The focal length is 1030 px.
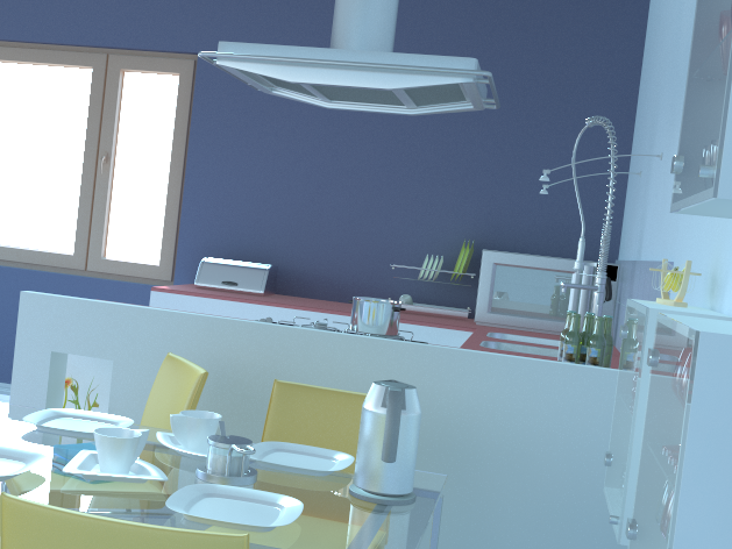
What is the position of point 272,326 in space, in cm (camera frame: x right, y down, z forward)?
(-28, 16, 312)

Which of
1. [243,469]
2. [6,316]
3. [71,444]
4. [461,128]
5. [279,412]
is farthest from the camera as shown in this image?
[6,316]

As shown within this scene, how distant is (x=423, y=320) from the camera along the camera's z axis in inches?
186

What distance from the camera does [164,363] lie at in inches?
116

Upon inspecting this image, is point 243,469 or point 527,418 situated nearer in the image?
point 243,469

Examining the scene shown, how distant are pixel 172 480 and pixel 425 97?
6.11 feet

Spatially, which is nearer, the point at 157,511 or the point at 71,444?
the point at 157,511

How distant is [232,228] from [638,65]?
7.13ft

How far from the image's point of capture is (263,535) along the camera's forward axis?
5.52 feet

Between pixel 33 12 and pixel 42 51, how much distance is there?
0.72 ft

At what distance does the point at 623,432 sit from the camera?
2140 mm

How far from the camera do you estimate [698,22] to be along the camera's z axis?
1711 mm

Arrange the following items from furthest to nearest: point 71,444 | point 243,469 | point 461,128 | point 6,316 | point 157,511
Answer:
point 6,316 > point 461,128 > point 71,444 > point 243,469 > point 157,511

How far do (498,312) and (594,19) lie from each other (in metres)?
1.52

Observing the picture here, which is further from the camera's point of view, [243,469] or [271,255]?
[271,255]

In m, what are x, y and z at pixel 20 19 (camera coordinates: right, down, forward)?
(-1.92, -1.42, 5.60)

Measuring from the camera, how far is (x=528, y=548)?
9.87ft

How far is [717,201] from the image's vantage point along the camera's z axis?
1.41m

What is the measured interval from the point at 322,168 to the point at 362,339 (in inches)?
93.7

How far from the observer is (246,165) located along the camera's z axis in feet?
17.7

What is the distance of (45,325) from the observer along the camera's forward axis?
3.25 m

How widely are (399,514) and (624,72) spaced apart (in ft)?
12.0

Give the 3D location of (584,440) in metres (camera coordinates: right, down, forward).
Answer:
(0.61, 0.47, 2.98)
